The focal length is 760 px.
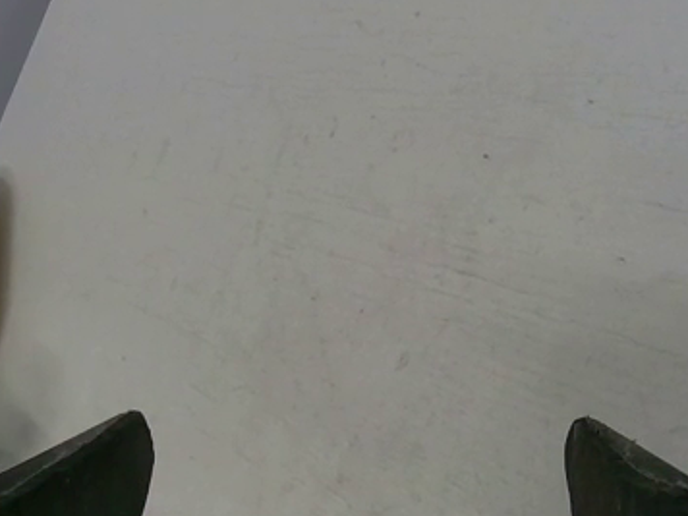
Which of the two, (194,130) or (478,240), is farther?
(194,130)

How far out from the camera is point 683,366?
226 millimetres

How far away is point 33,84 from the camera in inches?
24.99

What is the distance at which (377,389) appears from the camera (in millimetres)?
301

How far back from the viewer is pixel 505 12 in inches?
12.90

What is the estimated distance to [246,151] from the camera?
41.5 cm

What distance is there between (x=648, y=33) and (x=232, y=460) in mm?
244

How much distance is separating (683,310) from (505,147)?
3.99 inches

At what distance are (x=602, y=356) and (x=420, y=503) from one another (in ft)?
0.279

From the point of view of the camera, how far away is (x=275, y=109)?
41.1cm

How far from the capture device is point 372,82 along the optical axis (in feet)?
1.206

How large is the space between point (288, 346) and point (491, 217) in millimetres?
110

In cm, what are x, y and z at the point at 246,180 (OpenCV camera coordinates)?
(-5.0, -3.9, 40.5)

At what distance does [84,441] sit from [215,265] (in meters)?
0.274

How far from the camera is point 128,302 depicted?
0.439 meters

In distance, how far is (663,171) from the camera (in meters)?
0.254

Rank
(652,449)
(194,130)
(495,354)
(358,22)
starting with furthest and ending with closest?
(194,130)
(358,22)
(495,354)
(652,449)

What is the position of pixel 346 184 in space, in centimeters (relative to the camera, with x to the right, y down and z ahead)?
(0.2, -3.3, 35.4)

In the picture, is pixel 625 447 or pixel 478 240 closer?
pixel 625 447

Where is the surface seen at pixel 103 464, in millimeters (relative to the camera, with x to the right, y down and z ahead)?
(-40, 35, 126)

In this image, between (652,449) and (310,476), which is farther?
(310,476)

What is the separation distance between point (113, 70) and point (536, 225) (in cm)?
37.4

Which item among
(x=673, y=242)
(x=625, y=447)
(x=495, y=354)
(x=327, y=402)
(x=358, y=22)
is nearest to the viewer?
(x=625, y=447)
